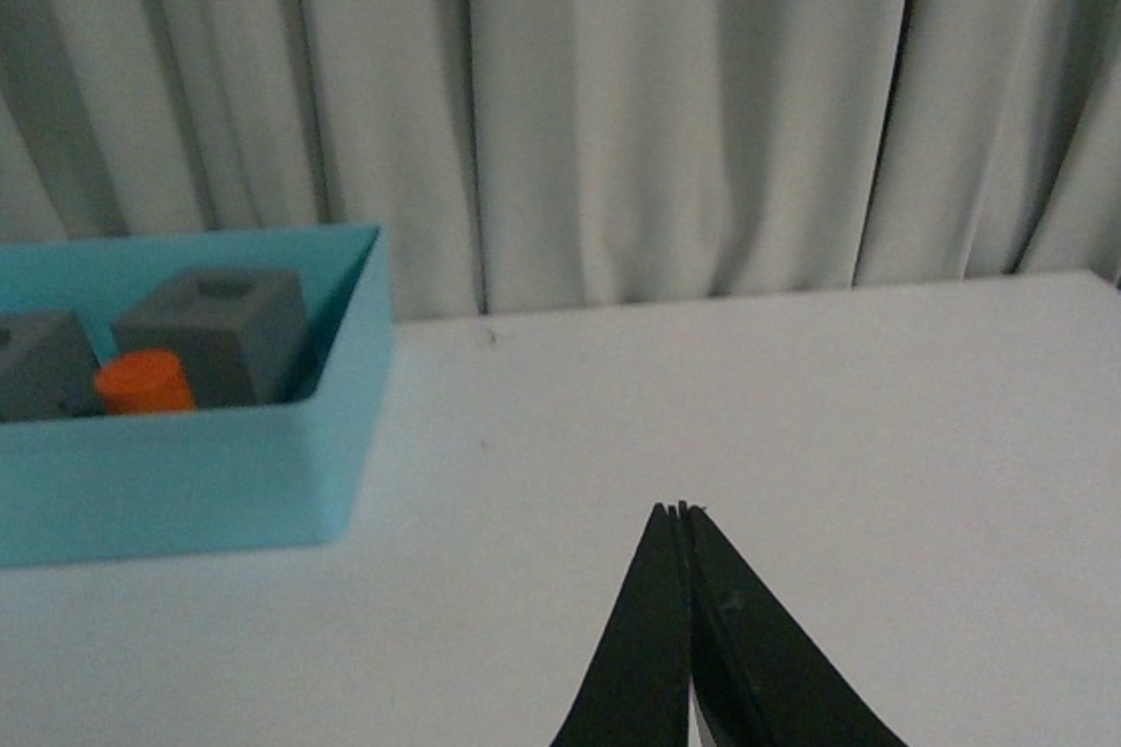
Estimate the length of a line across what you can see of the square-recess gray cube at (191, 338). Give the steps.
Real size ≈ 12.4 cm
Endpoints: (117, 338), (307, 338)
Size in pixels = 307 − 117 = 190 px
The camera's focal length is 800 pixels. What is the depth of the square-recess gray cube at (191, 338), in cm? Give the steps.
Depth = focal length × real size ÷ size in pixels = 800 × 12.4 ÷ 190 = 52.2 cm
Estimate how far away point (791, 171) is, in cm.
64.1
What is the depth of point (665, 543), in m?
0.089
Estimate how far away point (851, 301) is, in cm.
70.6
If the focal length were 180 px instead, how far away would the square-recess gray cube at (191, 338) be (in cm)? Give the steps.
Depth = focal length × real size ÷ size in pixels = 180 × 12.4 ÷ 190 = 11.7 cm
